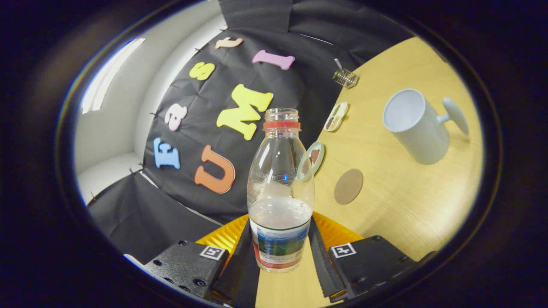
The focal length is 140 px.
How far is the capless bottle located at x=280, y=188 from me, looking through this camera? Close to 0.099 m.
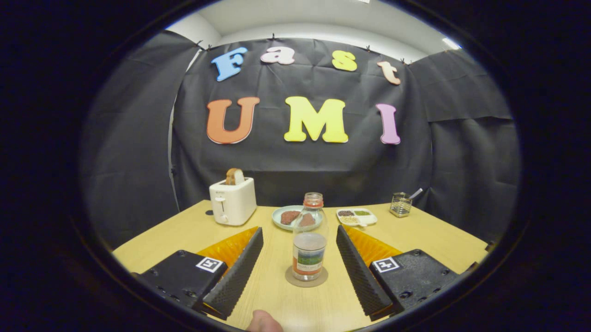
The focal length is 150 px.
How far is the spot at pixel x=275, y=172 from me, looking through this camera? Close to 0.731 m.
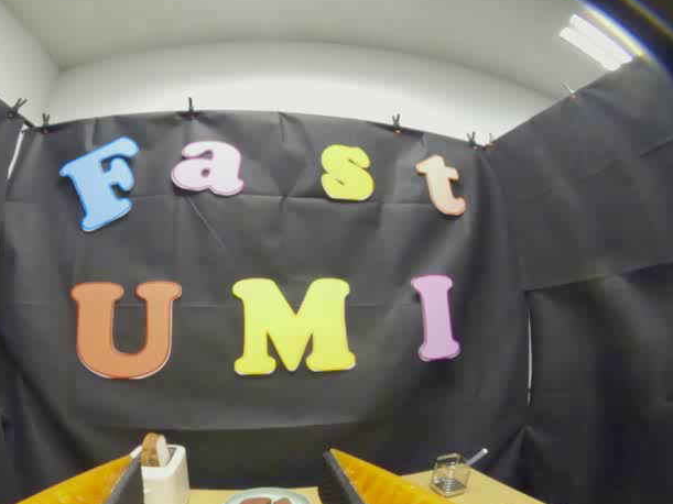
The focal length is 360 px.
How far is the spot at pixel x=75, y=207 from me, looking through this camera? Close to 0.909 m.
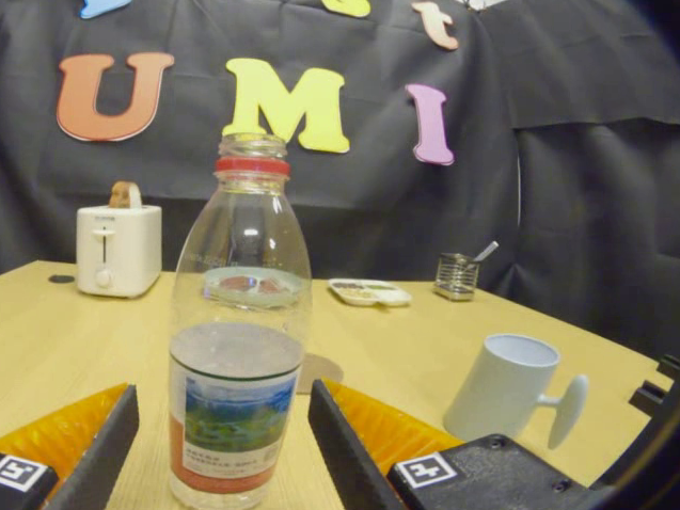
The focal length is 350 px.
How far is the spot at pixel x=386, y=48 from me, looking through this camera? Close to 0.986 m.
